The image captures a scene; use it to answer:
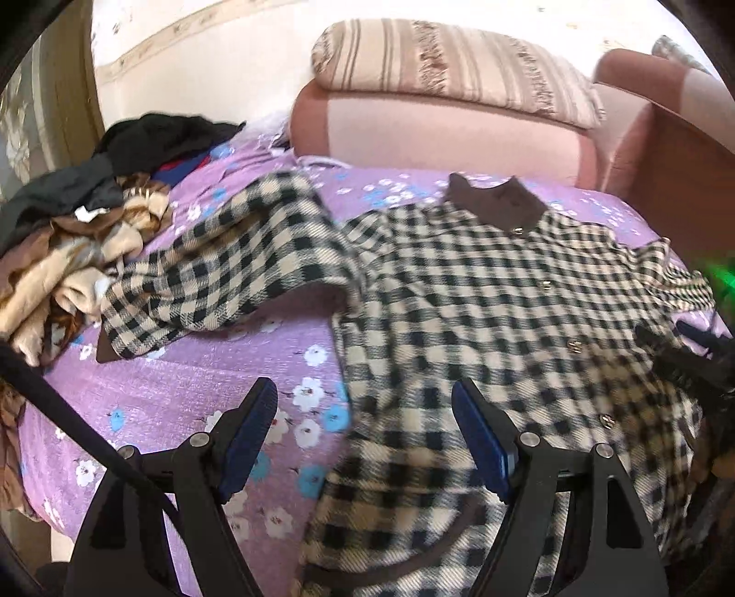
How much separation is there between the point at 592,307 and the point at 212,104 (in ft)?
3.602

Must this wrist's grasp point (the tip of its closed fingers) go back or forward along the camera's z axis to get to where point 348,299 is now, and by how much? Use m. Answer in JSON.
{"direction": "forward", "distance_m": 0.072}

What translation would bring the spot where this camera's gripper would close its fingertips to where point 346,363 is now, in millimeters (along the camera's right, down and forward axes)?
(-14, 8, 80)

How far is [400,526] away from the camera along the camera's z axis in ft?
0.393

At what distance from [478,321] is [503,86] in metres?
0.562

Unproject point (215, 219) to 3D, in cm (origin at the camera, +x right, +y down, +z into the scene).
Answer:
(-12.6, -7.4, 20.6)

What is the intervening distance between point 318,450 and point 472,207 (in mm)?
355

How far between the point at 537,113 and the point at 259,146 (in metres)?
0.648

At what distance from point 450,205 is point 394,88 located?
13.22 inches

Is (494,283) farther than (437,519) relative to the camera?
Yes

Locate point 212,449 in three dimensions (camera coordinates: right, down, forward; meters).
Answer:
(-0.043, 0.040, 0.063)

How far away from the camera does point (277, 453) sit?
0.536 ft

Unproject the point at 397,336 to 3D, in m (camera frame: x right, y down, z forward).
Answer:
(0.025, 0.024, 0.222)

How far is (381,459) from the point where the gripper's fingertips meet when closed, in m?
0.052

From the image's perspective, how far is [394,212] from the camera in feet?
1.181

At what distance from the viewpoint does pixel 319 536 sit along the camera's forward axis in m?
0.111

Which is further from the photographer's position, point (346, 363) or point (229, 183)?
point (229, 183)

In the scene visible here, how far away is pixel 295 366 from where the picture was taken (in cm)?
21.5

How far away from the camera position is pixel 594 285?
0.279 metres

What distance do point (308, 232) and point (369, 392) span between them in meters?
0.121

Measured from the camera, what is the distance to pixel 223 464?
2.34 inches

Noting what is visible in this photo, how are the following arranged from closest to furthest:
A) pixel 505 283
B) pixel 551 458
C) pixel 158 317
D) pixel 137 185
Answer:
pixel 551 458 → pixel 158 317 → pixel 505 283 → pixel 137 185

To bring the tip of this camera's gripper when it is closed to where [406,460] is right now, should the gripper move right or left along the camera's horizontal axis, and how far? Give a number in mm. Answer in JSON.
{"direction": "right", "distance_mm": 24}

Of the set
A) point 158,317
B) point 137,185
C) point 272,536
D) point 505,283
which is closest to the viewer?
point 272,536

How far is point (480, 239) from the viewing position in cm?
32.6

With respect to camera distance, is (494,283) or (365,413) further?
(494,283)

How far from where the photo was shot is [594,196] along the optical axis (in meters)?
0.492
